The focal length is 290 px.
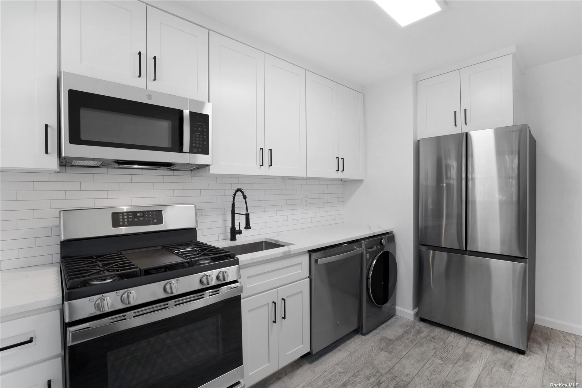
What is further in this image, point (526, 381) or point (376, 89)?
point (376, 89)

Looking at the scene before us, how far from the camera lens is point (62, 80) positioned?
143 cm

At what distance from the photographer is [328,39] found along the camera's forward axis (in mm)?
2301

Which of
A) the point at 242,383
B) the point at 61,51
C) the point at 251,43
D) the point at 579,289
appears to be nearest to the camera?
the point at 61,51

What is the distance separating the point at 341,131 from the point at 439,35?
117 centimetres

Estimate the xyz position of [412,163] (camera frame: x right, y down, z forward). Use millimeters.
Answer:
(1237, -310, 2943)

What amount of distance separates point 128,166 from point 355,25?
186 centimetres

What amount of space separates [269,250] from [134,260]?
2.73 feet

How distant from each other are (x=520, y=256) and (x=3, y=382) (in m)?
3.16

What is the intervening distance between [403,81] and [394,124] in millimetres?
437

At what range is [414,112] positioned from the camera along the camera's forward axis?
9.82 ft

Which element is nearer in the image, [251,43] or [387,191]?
[251,43]

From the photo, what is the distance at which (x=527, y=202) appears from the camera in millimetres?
2273

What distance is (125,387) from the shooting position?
4.17 ft

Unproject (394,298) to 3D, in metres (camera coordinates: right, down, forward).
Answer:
(1.09, 1.10, 3.06)

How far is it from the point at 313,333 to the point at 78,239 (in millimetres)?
1690

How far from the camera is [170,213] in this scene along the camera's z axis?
1.95 m

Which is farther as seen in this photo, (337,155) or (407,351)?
(337,155)

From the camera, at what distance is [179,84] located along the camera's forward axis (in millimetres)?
1846

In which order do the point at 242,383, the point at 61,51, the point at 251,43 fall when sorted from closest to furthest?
the point at 61,51 < the point at 242,383 < the point at 251,43

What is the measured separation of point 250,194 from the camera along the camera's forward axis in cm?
262

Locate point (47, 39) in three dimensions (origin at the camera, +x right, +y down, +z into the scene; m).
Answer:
(-1.19, -0.76, 1.42)

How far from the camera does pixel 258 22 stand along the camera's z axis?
206 cm
